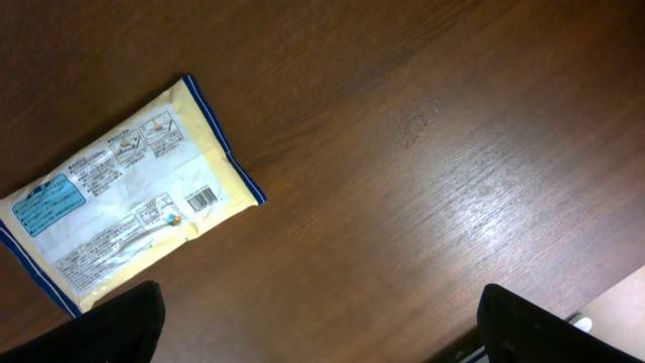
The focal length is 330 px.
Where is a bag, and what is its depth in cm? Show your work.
Location: (155, 183)
Edges: (21, 263), (225, 138)
Size in pixels = √((225 − 21)² + (263 − 138)²) = 239 px
Physical size ≈ 22.6 cm
Distance = focal length × physical size / size in pixels = 330 × 22.6 / 239 = 31.2 cm
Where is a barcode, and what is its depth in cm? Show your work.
Location: (205, 198)
Edges: (191, 206), (213, 192)
Size in pixels = √((213 − 191)² + (206 − 192)²) = 26 px
Physical size ≈ 2.6 cm
Distance = focal length × physical size / size in pixels = 330 × 2.6 / 26 = 33.0 cm
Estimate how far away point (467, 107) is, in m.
0.34
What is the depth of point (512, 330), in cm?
7.9
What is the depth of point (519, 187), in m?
0.36
